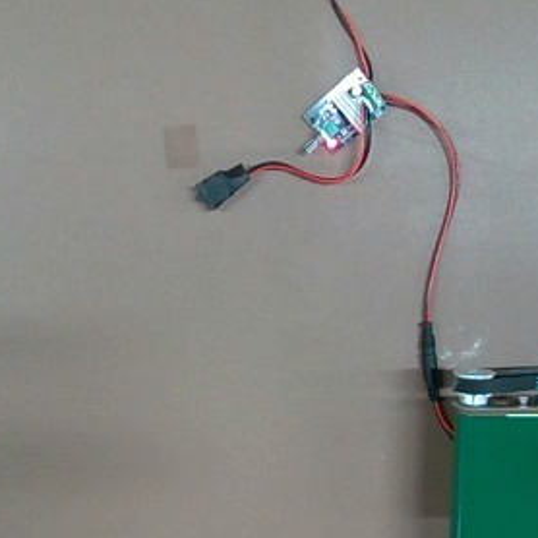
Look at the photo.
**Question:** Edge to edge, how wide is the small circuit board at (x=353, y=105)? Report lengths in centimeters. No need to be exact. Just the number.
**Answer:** 4

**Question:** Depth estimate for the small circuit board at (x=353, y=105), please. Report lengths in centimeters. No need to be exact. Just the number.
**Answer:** 52

